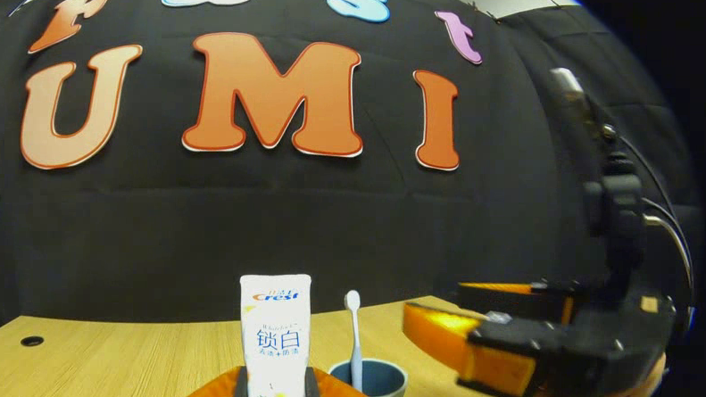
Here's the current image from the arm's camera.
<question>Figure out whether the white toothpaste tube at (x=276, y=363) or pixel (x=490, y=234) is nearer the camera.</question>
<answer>The white toothpaste tube at (x=276, y=363)</answer>
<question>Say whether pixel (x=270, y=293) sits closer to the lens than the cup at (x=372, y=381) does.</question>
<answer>Yes</answer>
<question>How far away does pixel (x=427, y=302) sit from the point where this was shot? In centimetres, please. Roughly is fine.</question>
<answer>75 centimetres</answer>
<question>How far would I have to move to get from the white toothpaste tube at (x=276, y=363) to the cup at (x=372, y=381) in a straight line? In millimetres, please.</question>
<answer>193 millimetres</answer>
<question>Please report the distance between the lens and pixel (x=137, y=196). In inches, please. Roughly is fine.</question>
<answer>17 inches</answer>
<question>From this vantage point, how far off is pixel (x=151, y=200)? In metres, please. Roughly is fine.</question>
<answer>0.45 metres</answer>
